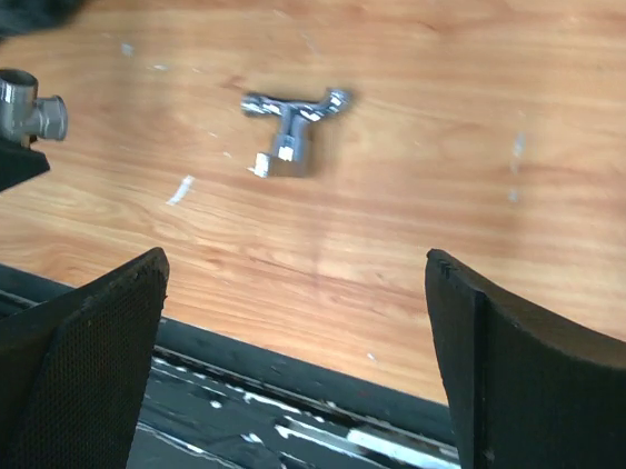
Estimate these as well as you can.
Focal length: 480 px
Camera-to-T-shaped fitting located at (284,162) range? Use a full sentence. The T-shaped fitting located at (284,162) appears at a camera distance of 33.0 cm.
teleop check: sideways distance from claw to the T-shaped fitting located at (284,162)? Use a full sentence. I need to move sideways to line up with the T-shaped fitting located at (284,162), and the move is 1.7 cm to the left.
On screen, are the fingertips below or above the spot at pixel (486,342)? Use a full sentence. In the image, the fingertips are above the spot at pixel (486,342).
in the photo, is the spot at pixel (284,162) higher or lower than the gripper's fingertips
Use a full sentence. In the photo, the spot at pixel (284,162) appears higher than the gripper's fingertips.
